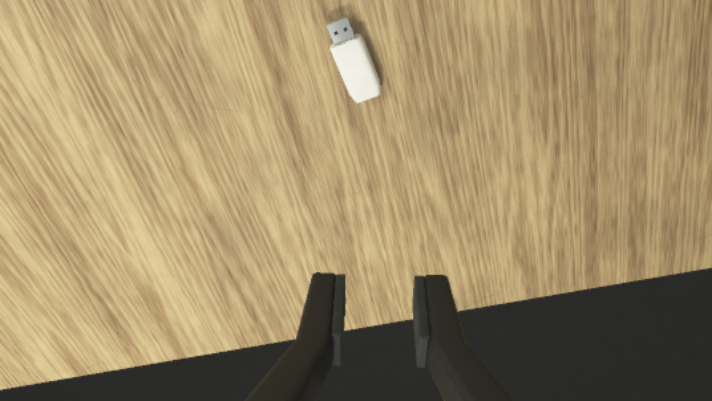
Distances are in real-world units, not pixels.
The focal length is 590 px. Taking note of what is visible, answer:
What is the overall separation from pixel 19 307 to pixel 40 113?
167 millimetres

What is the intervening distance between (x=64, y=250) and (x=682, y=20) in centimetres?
40.3

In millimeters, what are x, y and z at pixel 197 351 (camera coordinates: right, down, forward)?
(-123, 116, 458)

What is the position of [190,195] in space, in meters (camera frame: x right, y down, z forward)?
(-0.105, -0.003, 0.378)

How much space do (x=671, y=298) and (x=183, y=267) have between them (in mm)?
1393

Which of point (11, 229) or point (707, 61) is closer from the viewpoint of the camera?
point (707, 61)

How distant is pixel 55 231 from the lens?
1.291 feet

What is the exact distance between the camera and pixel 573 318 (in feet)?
4.921

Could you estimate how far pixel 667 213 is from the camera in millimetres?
386

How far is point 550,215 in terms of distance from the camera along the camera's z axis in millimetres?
387

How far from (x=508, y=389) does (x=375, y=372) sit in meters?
0.377

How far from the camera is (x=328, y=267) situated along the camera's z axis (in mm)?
411

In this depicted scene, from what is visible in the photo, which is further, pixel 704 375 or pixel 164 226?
pixel 704 375

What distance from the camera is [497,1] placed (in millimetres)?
310

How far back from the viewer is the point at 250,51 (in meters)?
0.325

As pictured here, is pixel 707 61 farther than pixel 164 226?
No

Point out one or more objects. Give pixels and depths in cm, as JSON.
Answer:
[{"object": "USB stick", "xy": [354, 60], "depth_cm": 31.8}]

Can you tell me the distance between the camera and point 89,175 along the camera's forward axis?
1.212ft
